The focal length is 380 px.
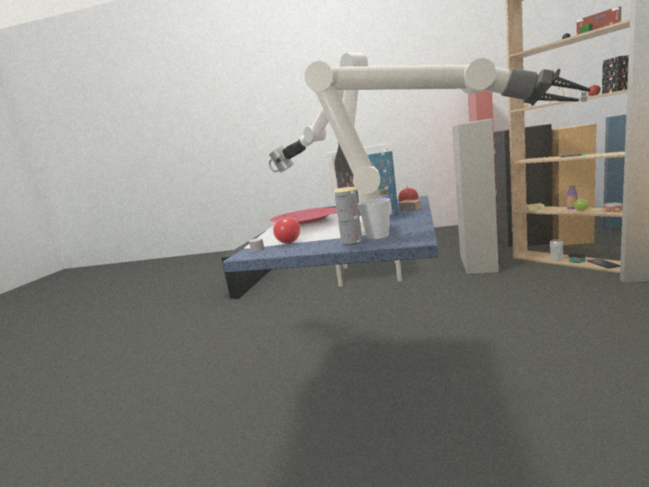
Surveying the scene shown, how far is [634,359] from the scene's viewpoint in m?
1.313

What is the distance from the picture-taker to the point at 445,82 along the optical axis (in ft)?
3.020

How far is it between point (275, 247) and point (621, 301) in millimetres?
1669

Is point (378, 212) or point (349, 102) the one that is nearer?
point (378, 212)

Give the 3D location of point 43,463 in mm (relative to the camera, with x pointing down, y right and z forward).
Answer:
(726, -929, 1243)

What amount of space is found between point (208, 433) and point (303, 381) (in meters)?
0.386

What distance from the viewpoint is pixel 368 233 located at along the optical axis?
93.2 centimetres

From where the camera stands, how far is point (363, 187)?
3.216 feet

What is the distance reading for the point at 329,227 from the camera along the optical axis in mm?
1150

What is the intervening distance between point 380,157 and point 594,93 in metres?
1.593

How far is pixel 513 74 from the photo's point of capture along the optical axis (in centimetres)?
89.0

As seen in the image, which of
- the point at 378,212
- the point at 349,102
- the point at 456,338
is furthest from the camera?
the point at 456,338

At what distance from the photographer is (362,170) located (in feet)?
3.181

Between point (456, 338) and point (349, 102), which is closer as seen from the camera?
point (349, 102)

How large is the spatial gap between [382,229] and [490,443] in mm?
690

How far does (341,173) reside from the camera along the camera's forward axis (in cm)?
125.8

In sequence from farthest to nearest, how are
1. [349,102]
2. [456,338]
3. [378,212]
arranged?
[456,338] → [349,102] → [378,212]

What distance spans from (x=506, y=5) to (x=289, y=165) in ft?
5.260

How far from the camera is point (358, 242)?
90.4 centimetres

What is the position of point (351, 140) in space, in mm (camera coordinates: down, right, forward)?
(-264, 70, 966)

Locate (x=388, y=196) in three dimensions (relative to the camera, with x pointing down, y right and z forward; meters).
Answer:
(-0.143, 0.195, 1.134)

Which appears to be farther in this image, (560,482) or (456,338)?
(456,338)

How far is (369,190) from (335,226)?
20.8 centimetres
